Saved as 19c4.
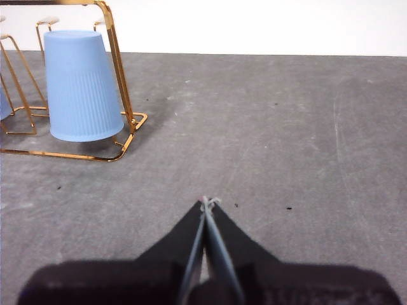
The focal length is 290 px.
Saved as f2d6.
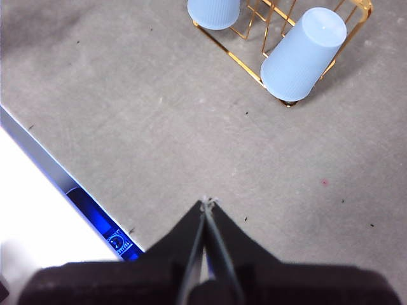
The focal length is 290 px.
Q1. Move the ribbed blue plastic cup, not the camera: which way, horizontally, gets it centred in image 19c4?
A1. right

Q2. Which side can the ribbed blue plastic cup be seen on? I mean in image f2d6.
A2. right

